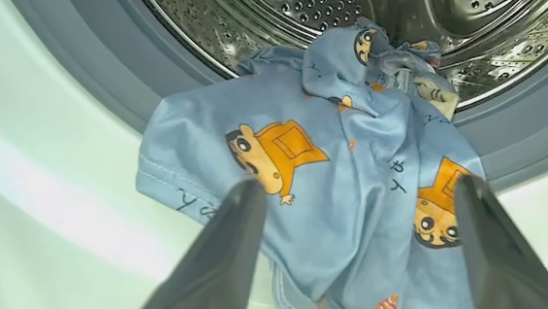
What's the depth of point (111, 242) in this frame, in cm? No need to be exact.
30 cm

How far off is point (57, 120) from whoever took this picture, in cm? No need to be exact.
26 cm

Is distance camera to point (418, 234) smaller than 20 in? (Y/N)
Y

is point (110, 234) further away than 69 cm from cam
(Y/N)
N

